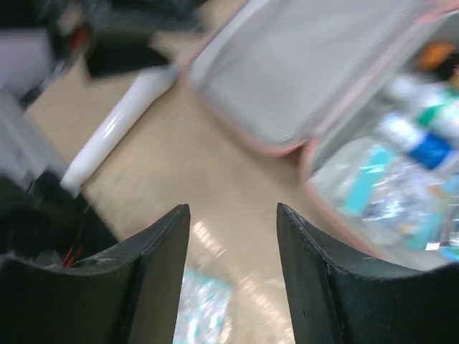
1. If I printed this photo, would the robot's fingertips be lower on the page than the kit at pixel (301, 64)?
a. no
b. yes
b
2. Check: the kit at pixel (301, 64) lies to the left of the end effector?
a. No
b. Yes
a
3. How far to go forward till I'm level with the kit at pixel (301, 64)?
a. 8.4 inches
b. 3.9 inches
a
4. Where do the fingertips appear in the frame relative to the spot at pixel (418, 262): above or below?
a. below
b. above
b
